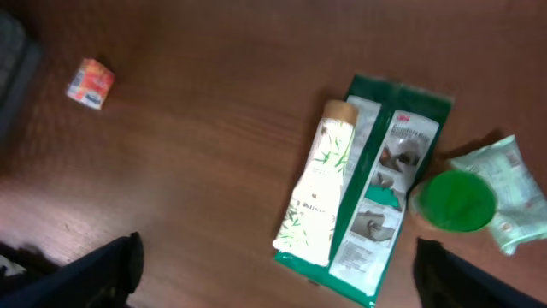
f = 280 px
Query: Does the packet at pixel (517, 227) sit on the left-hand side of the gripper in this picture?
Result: no
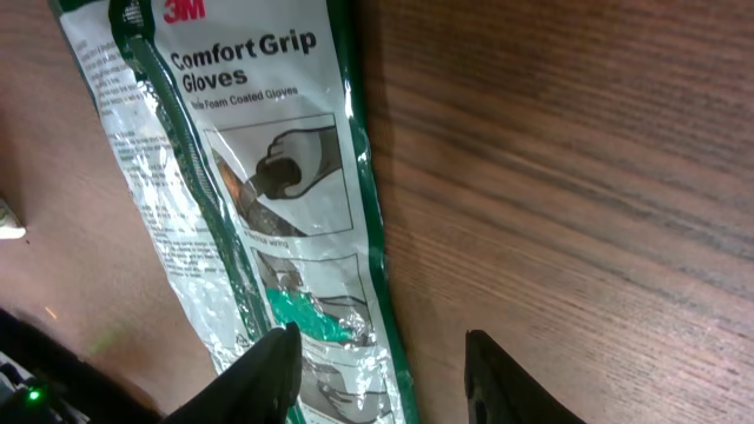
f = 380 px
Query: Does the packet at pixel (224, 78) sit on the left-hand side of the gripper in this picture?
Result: yes
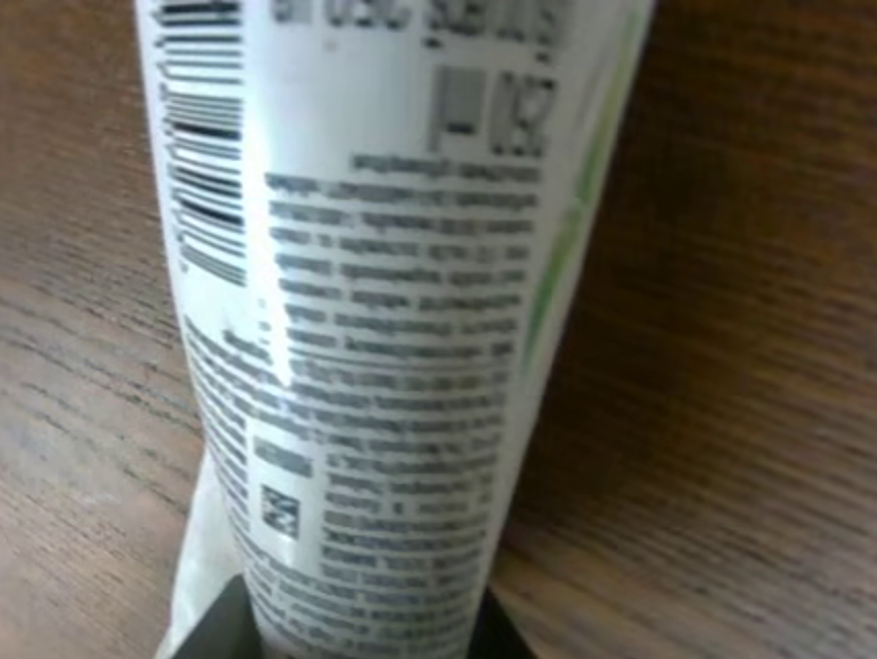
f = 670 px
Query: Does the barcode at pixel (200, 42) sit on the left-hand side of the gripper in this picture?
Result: yes
